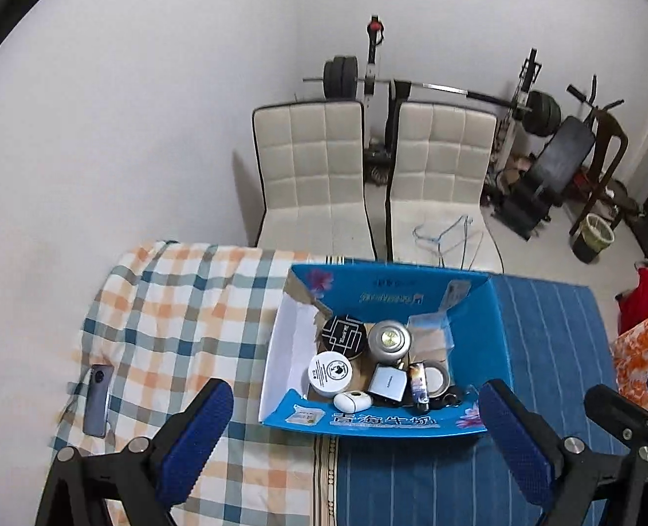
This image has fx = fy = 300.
What depth would a depth sensor at the camera report for the white jar at (330, 370)? Measure in cm.
=> 42.6 centimetres
How far are the grey square box at (389, 382) and the black round tin at (345, 335) from each other? Measure in cm.
=> 10.2 centimetres
in the picture how much farther away the plaid cloth at (175, 312) is than the white oval case at (351, 401)
Measure in cm.
=> 14.9 centimetres
